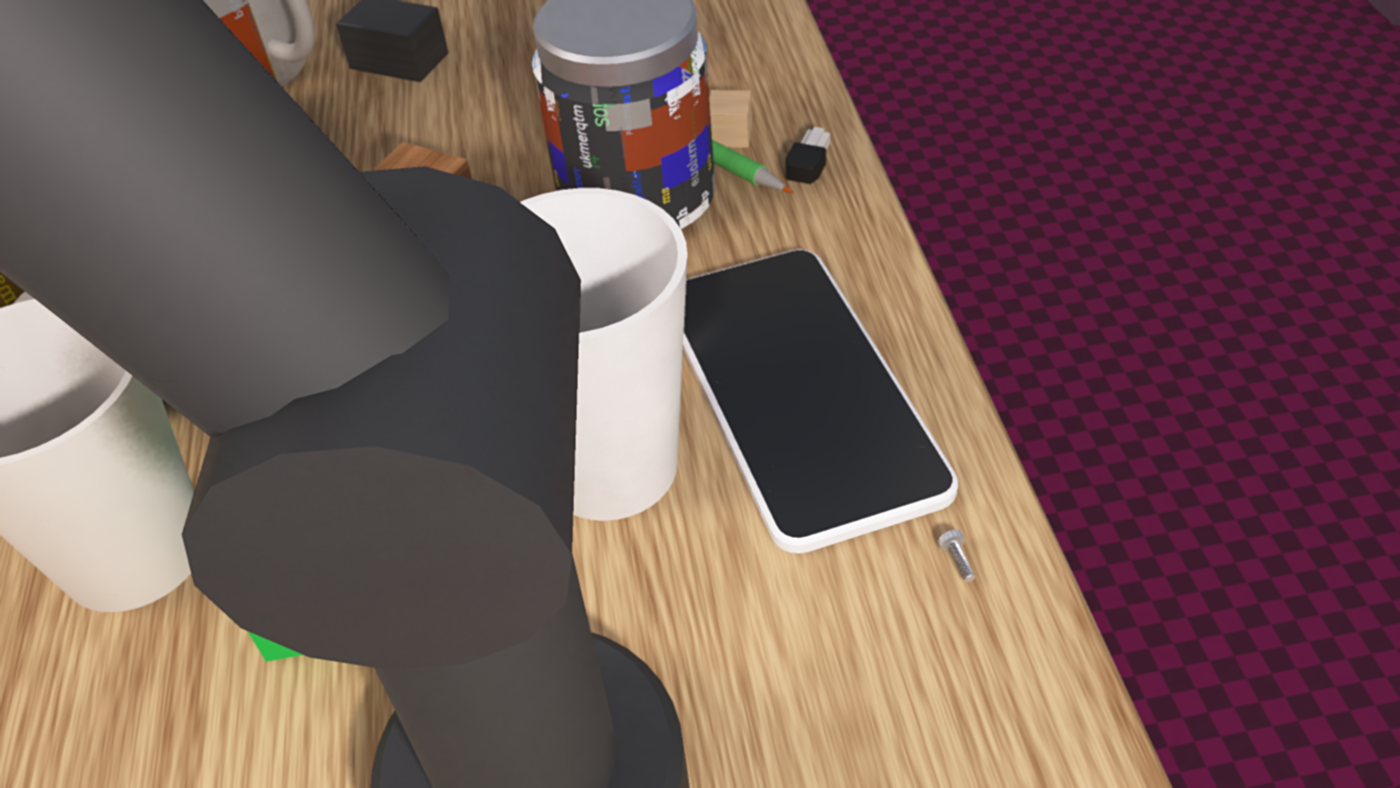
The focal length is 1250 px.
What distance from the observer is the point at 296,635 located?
25.9 cm

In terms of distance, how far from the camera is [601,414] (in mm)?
432

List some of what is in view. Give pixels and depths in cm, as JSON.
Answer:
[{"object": "bolt", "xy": [954, 546], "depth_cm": 46.1}, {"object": "plug", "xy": [808, 157], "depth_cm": 61.8}]

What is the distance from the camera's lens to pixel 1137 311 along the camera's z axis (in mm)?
1713

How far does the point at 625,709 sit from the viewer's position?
0.392m

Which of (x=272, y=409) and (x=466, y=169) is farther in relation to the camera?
(x=466, y=169)

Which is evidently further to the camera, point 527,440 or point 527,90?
point 527,90

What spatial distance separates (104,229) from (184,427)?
1.198ft

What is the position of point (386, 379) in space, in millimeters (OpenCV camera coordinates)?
(-57, -3, 228)

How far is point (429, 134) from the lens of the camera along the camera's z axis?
67.2 cm

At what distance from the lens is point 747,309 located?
55.2cm

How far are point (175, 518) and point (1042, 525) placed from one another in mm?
323

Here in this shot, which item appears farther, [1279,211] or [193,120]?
[1279,211]

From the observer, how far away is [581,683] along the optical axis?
0.331 meters

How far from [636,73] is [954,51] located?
1770 millimetres

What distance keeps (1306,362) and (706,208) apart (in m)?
1.293

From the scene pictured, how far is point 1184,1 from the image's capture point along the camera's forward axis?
223.7cm

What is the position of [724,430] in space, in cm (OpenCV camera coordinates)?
(1.0, 1.5, 50.7)
